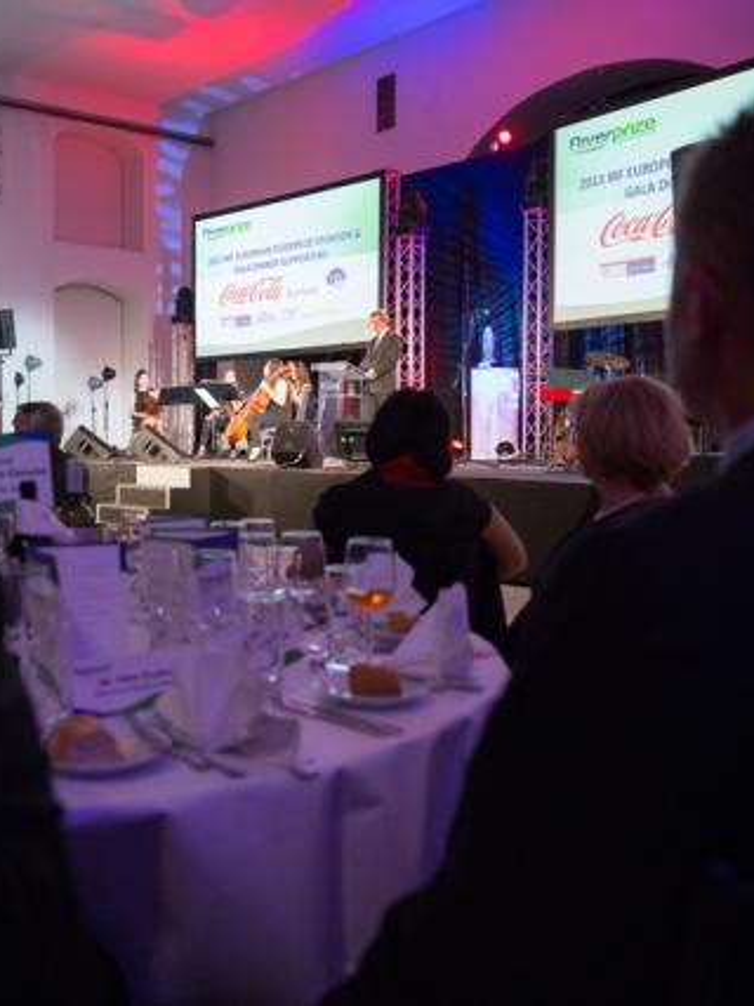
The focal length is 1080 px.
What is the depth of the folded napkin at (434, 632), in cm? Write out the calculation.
Opposite edges: (456, 584), (456, 685)
Physical size ~ 16.2 cm
Size in the image = 685 - 584 = 101 px
Depth = focal length * physical size / size in the image = 1080 * 16.2 / 101 = 173.2 cm
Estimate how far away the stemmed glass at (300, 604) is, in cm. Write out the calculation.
Opposite edges: (300, 529), (308, 653)
Physical size ~ 22.6 cm
Size in the image = sqrt((308 - 300)**2 + (653 - 529)**2) = 124 px
Depth = focal length * physical size / size in the image = 1080 * 22.6 / 124 = 196.8 cm
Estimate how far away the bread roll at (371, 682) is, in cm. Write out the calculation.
Opposite edges: (347, 679), (401, 679)
Physical size ~ 7.8 cm
Size in the image = 401 - 347 = 54 px
Depth = focal length * physical size / size in the image = 1080 * 7.8 / 54 = 156.0 cm
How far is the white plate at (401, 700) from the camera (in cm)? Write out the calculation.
Opposite edges: (320, 685), (427, 697)
Physical size ~ 15.8 cm
Size in the image = sqrt((427 - 320)**2 + (697 - 685)**2) = 108 px
Depth = focal length * physical size / size in the image = 1080 * 15.8 / 108 = 158.0 cm
